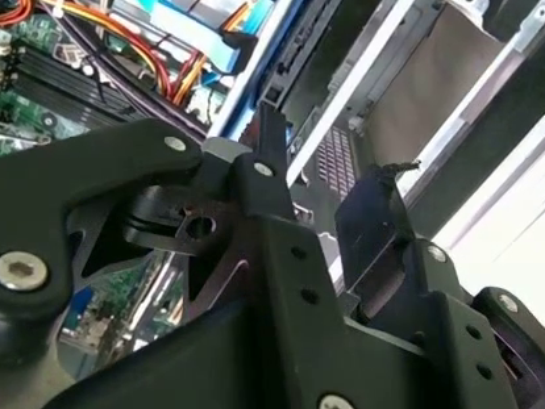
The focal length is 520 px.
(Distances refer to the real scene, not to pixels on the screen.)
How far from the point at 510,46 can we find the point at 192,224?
0.463 ft

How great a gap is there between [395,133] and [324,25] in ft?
0.419

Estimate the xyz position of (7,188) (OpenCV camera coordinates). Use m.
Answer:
(-0.039, -0.002, 0.077)

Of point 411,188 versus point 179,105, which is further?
point 179,105

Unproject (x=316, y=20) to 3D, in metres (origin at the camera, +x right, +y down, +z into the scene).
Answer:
(0.017, -0.070, 0.197)

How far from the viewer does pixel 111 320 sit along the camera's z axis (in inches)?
18.31

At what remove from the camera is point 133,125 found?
0.350ft

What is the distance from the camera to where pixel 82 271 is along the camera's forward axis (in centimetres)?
9.5

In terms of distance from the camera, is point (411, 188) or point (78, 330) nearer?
point (411, 188)

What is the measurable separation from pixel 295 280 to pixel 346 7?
143 mm

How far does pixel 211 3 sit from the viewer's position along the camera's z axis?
0.339 m

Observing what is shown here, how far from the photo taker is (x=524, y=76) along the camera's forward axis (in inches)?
7.27

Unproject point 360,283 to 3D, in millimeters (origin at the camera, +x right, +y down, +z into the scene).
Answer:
(22, 20, 131)

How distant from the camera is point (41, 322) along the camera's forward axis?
2.52 inches

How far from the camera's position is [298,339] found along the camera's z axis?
7.2 centimetres

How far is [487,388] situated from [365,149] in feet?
0.909

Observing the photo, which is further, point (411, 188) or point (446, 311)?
point (411, 188)

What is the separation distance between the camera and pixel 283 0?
19.9 cm

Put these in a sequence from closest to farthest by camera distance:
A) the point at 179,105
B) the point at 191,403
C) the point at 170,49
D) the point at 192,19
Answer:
the point at 191,403
the point at 192,19
the point at 179,105
the point at 170,49

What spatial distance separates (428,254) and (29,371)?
0.087 metres

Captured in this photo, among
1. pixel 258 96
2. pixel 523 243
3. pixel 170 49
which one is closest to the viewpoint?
pixel 258 96

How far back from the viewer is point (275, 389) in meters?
0.067

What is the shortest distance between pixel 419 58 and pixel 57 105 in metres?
0.247
